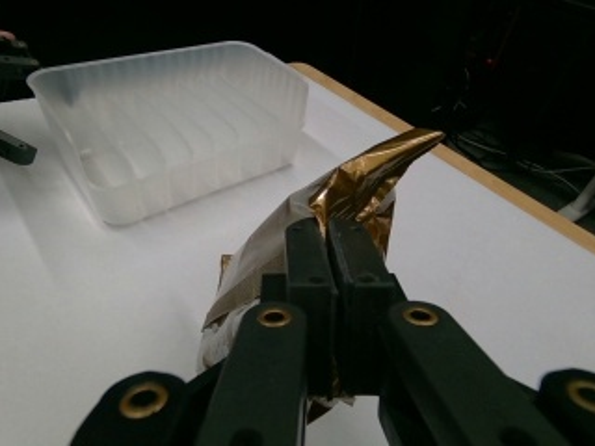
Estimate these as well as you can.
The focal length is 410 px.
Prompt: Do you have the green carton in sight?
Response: no

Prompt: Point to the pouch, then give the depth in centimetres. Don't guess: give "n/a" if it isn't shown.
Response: <361, 190>, 12.8 cm

